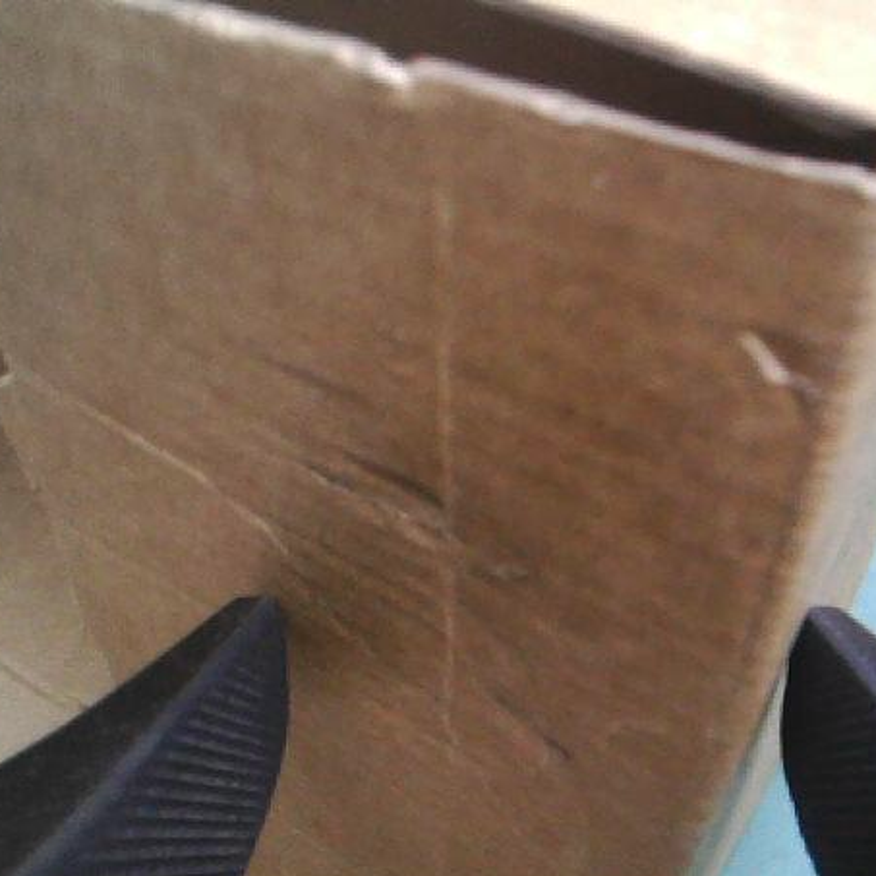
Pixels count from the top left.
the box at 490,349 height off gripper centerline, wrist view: 5cm up.
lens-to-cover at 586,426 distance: 8cm.
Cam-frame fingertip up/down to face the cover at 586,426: Up.
